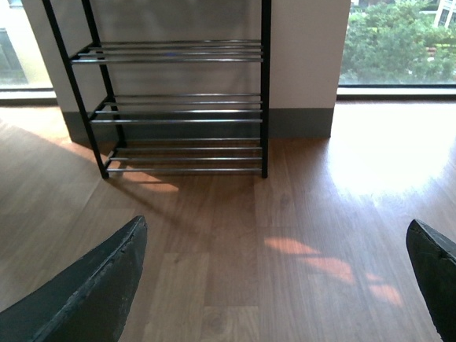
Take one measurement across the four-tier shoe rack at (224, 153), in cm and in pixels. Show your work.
True size ≈ 51.4 cm
Opposite edges: (66, 71), (269, 71)
Size in the image = 269 - 66 = 203 px
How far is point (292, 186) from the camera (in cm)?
91.7
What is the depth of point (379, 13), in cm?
124.1
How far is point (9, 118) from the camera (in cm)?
129.6
